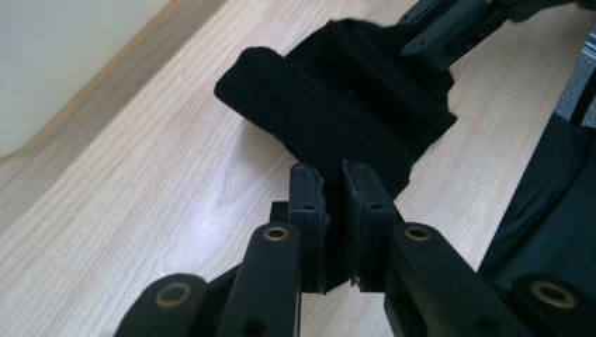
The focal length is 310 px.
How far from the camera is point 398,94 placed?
5.63 inches

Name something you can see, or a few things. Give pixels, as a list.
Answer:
- black cloth (352,106)

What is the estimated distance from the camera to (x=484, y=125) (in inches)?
7.03

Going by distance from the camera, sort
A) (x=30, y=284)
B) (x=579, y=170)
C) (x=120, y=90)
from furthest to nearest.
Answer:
(x=579, y=170) > (x=120, y=90) > (x=30, y=284)

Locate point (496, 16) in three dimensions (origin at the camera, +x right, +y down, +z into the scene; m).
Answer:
(0.081, -0.063, 0.124)

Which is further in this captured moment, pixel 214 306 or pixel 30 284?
pixel 30 284

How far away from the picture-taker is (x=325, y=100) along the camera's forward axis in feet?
0.311

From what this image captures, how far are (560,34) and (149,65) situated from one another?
25.9 cm

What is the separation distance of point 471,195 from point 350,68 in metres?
0.100

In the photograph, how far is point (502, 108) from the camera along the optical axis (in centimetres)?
18.2

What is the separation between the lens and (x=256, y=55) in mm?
95

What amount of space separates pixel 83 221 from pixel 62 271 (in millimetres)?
24

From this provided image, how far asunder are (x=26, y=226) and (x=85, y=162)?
39mm

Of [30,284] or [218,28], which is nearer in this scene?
[30,284]

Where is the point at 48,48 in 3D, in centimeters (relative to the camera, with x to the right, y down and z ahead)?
(-10.6, -5.1, 12.9)

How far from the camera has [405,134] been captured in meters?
0.149

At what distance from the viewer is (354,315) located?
148mm

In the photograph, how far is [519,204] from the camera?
237mm
